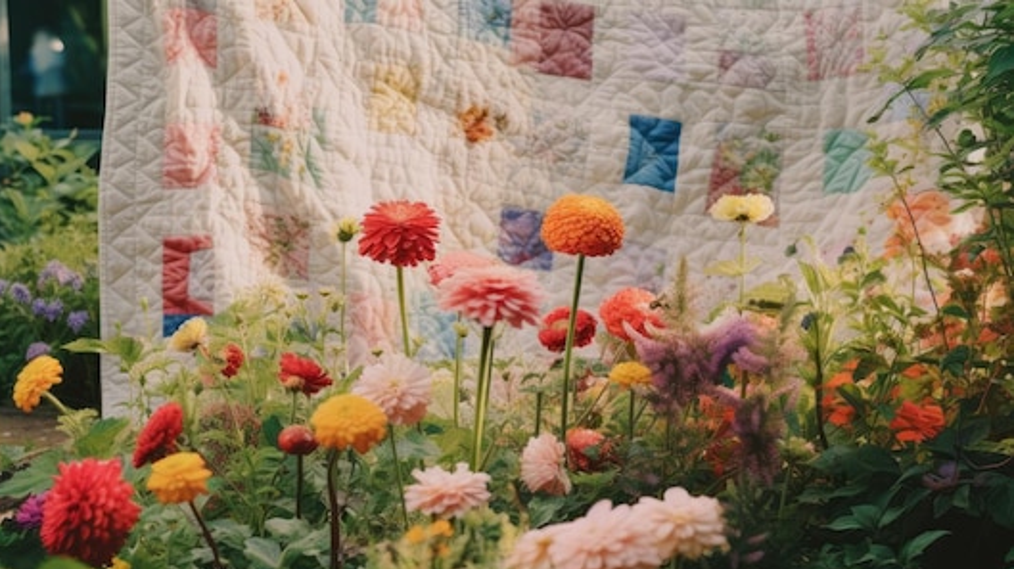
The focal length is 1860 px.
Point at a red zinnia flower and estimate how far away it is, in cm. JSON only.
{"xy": [89, 512], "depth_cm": 137.1}
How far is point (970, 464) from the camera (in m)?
1.774
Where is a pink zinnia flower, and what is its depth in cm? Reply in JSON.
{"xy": [606, 550], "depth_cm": 129.9}
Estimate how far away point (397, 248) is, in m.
1.732
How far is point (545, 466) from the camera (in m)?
1.670
